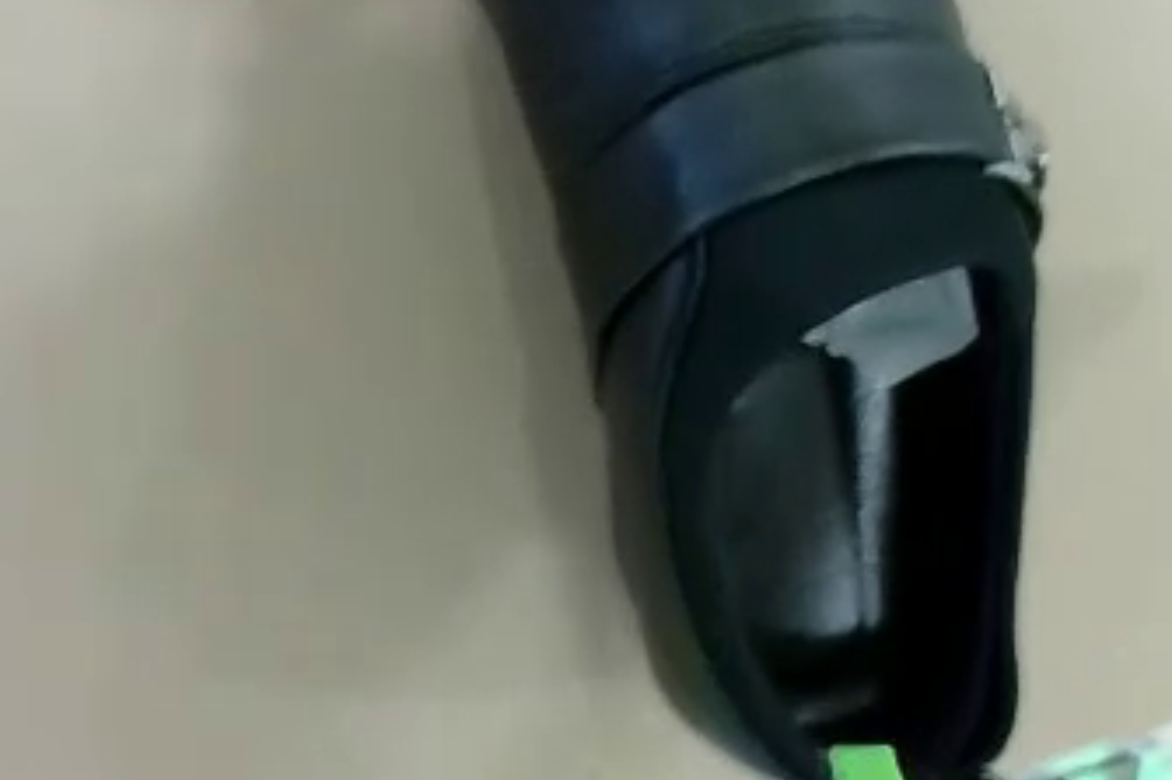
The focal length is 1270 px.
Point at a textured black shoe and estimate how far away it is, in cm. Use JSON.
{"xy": [792, 173], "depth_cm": 17.4}
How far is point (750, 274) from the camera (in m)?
0.177
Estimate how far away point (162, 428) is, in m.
0.253
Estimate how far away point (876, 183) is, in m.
0.175
